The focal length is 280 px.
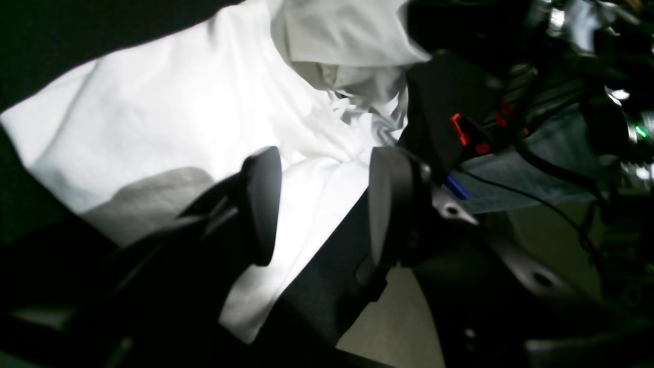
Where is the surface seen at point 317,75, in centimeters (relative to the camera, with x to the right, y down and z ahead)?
(-1.4, -10.2, 25.5)

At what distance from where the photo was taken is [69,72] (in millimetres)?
150

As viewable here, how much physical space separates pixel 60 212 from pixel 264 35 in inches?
7.50

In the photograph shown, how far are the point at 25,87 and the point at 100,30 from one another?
0.179 ft

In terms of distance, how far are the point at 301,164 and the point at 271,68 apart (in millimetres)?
86

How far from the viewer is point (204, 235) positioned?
0.070 meters

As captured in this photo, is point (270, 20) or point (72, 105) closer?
point (72, 105)

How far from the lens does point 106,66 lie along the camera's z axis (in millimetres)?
160

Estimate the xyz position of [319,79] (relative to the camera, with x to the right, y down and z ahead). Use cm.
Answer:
(-1.2, -9.9, 25.5)

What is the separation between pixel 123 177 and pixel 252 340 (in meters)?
0.124

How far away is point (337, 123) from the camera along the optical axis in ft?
0.836

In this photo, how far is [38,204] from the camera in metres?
0.132

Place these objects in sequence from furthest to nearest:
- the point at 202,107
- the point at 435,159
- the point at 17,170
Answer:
1. the point at 435,159
2. the point at 202,107
3. the point at 17,170

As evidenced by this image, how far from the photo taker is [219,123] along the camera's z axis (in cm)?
19.5

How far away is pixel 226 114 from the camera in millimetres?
199

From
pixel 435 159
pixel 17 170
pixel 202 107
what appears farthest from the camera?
pixel 435 159

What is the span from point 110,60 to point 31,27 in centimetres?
3.7

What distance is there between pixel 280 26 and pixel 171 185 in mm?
162

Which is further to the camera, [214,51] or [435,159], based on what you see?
[435,159]

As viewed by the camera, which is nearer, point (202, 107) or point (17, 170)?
point (17, 170)

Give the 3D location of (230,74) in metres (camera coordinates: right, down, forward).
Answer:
(-0.076, -0.084, 0.206)

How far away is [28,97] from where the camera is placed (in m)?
0.138

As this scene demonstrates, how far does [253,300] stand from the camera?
0.179 meters
